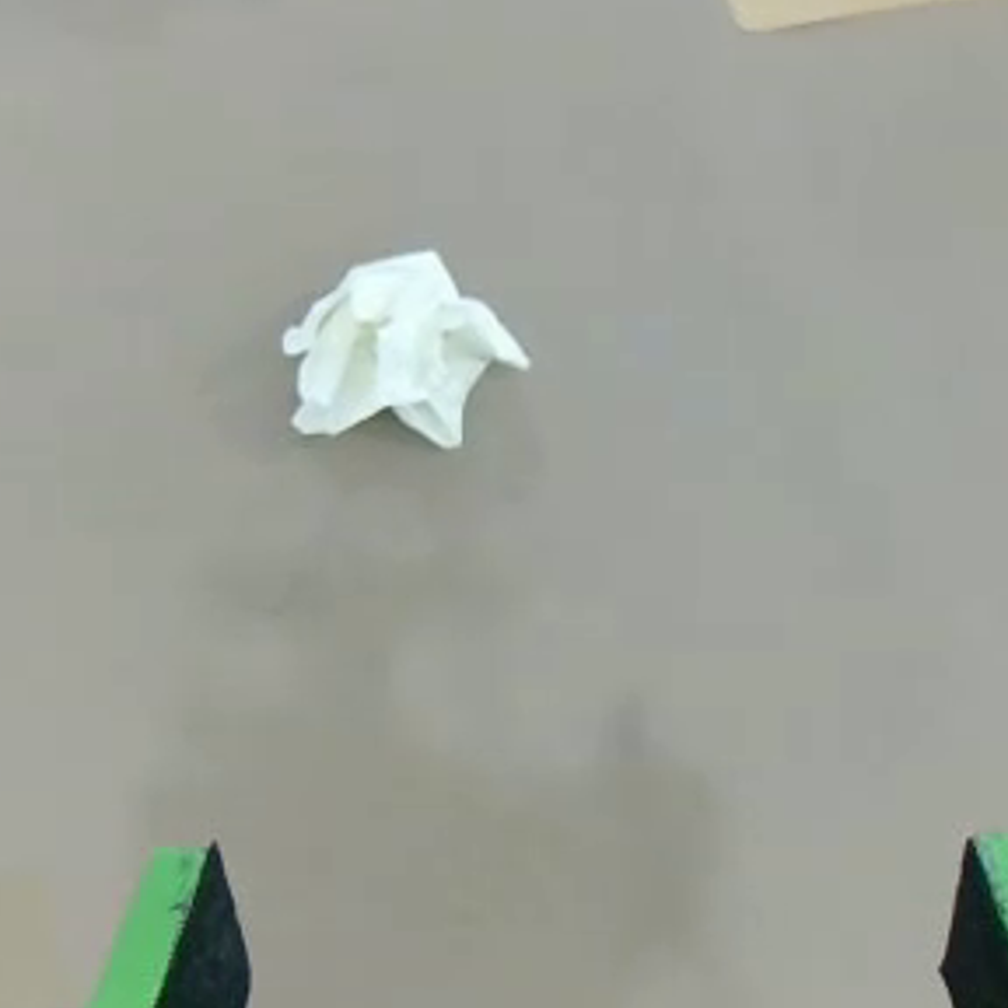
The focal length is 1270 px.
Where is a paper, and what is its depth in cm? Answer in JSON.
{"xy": [393, 341], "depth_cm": 35.1}
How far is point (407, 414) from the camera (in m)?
0.36
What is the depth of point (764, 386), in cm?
38.9
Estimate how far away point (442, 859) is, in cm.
34.7
